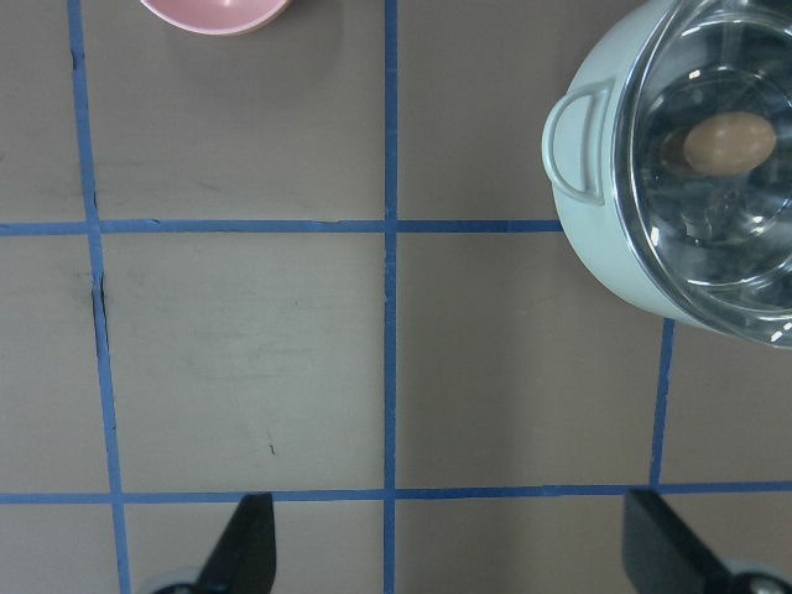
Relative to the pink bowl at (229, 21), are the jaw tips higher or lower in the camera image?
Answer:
The jaw tips are lower in the camera image.
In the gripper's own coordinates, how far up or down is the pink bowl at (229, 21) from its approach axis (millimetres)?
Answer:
Go 229 millimetres up.
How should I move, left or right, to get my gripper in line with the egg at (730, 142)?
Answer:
Right, I think.
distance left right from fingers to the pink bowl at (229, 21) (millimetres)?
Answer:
It's 134 millimetres to the left.
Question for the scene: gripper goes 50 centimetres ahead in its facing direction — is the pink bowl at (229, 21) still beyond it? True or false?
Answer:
false
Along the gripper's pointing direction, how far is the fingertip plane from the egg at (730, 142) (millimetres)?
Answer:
Roughly 244 millimetres ahead of the tips.
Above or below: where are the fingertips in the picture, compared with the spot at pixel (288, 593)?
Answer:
The fingertips appear above the spot at pixel (288, 593) in the picture.
